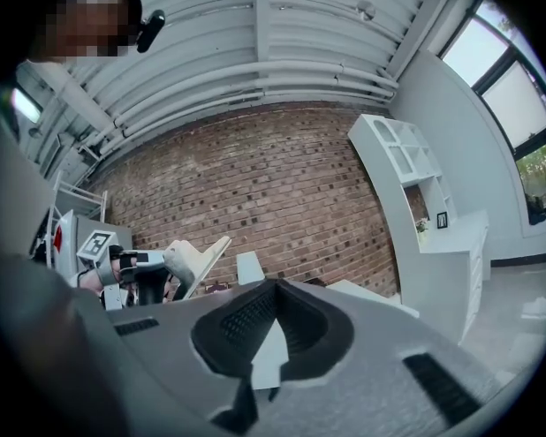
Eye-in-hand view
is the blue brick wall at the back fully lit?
The brick wall isn't blue, it's reddish-brown.

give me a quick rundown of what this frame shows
Fisheye view over a grey surface with a black gripper at the bottom, another gripper-like device at left, a brick wall behind, white ceiling pipes above, and a white shelf unit and window on the right.

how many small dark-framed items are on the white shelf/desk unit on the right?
There is one small dark-framed item on it.

Next, the distance between pixel <200, 293> and the spot seen at <208, 256>. (in metres) Tell me briefly.
Approximately 0.889 meters.

